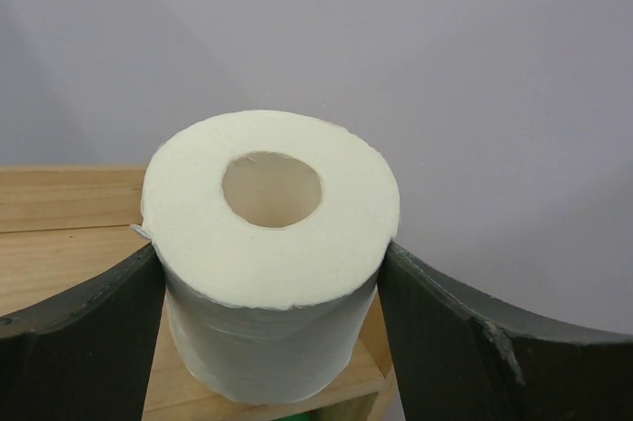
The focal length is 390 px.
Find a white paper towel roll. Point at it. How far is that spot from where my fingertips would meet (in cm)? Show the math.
Where the fingertips would meet: at (273, 249), depth ≈ 14.9 cm
White paper towel roll: at (271, 193), depth ≈ 16.0 cm
Ahead = object depth − fingertip depth = 16.0 − 14.9 = 1.1 cm
Right of the fingertips ≈ -0.1 cm
Down from the fingertips ≈ -2.2 cm
Straight-line distance = √(ahead² + right² + down²) = √(1.1² + (-0.1)² + (-2.2)²) = 2.5 cm
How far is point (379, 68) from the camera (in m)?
0.358
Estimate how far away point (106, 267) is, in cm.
29.0
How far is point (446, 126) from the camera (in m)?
0.355
